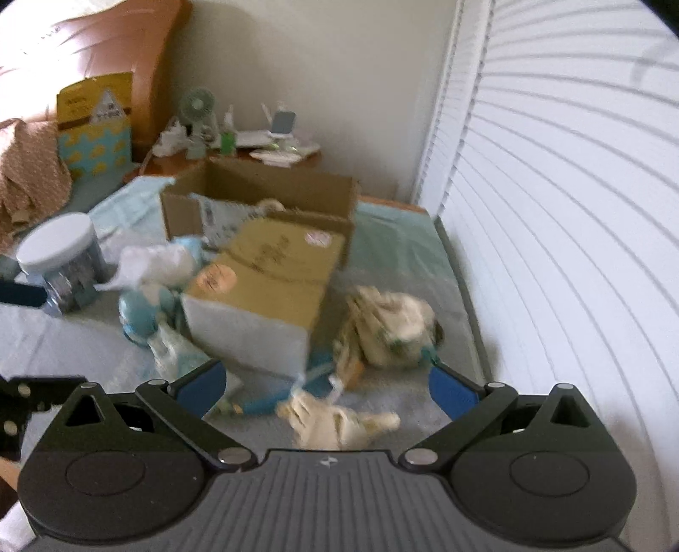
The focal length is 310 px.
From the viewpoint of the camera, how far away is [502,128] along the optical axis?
0.307m

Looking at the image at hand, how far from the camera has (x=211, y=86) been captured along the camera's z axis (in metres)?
0.858

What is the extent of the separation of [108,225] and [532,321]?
1.750 feet

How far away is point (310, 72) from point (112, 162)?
2.217 feet

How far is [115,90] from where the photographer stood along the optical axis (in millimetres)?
616

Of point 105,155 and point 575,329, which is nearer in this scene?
point 575,329

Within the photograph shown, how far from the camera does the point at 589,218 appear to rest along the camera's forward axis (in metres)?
0.159

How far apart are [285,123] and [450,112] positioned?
1.402 feet

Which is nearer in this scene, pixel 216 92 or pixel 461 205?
pixel 461 205

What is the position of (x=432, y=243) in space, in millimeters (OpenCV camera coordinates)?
(146, -69, 429)

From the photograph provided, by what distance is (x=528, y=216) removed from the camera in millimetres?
247

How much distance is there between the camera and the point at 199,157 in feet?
2.607

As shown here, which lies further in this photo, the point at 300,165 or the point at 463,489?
the point at 300,165

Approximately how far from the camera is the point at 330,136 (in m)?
0.948

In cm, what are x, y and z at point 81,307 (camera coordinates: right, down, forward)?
(-25.8, 1.6, 25.4)

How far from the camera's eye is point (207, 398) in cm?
10.9

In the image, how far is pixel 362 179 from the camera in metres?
1.030

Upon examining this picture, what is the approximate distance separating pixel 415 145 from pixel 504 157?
68.8cm

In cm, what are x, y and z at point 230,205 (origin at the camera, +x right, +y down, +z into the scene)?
(-10.3, -9.1, 31.1)

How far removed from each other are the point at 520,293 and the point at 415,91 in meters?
0.850

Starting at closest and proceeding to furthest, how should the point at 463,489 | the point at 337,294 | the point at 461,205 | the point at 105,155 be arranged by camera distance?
the point at 463,489 → the point at 337,294 → the point at 461,205 → the point at 105,155

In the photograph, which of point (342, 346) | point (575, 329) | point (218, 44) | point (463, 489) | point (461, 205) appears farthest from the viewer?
point (218, 44)

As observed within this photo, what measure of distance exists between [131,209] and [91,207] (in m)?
0.352
